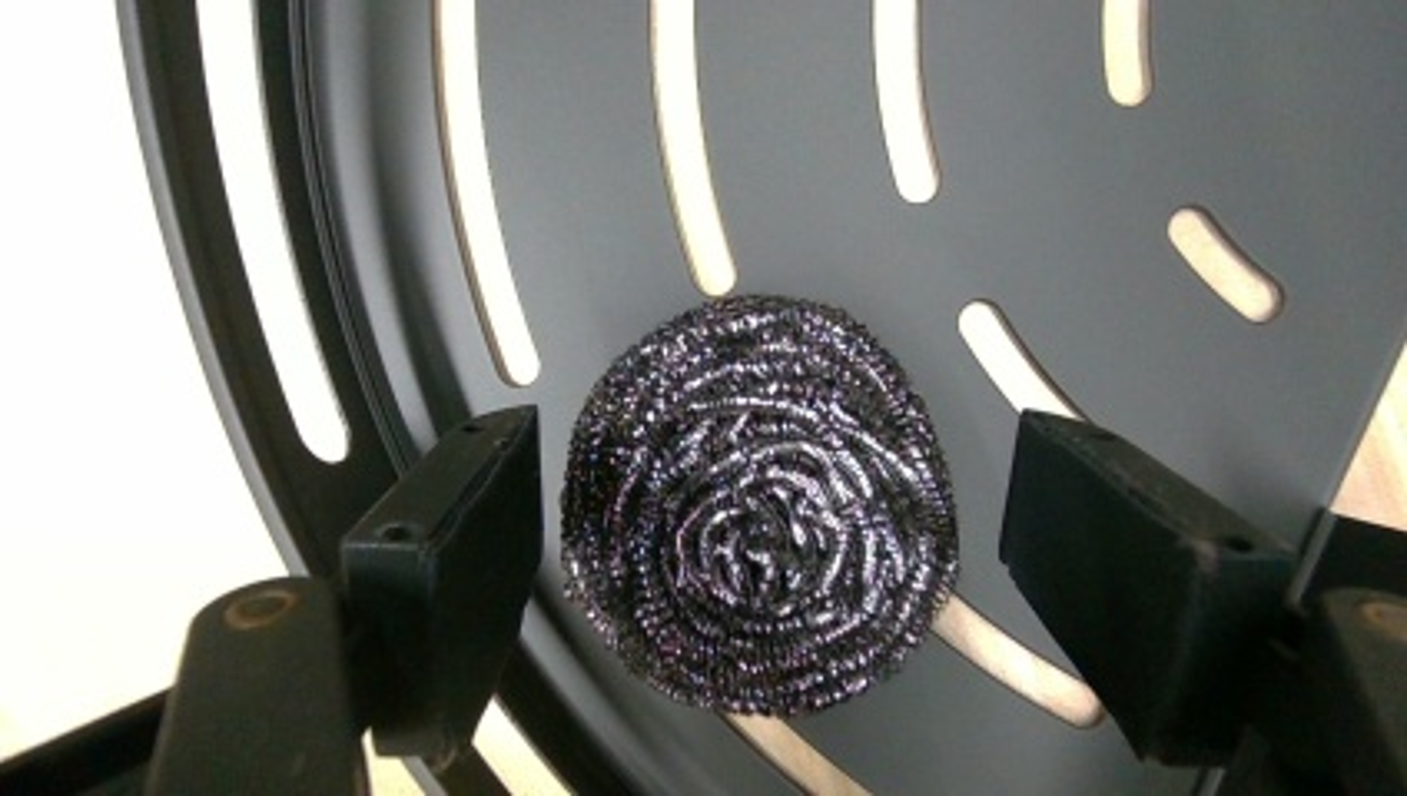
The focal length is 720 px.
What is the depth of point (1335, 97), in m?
0.13
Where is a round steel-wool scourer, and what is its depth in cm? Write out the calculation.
Pixel: (761, 525)
Edge pixels: (759, 296), (759, 714)
Size in the image = 714 - 296 = 418 px
Real size ≈ 6.1 cm
Depth = focal length · real size / size in the image = 720 · 6.1 / 418 = 10.5 cm
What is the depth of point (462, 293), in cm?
13.7
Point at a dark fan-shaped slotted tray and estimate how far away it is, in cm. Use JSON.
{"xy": [1063, 150], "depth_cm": 13.1}
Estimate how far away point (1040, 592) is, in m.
0.09
